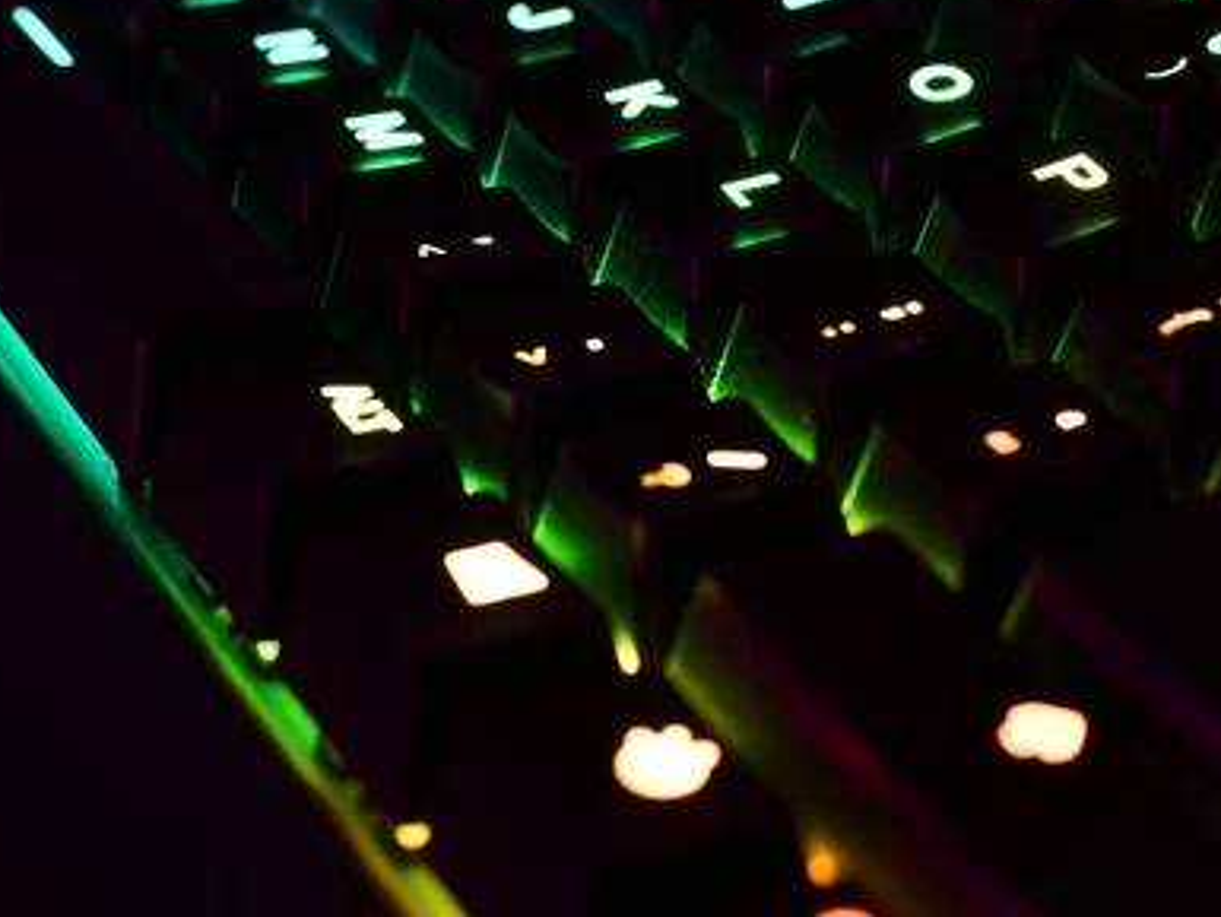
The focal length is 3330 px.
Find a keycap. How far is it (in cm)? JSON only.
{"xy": [426, 636], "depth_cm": 21.6}
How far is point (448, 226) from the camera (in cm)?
25.1
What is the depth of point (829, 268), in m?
0.243
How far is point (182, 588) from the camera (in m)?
0.238
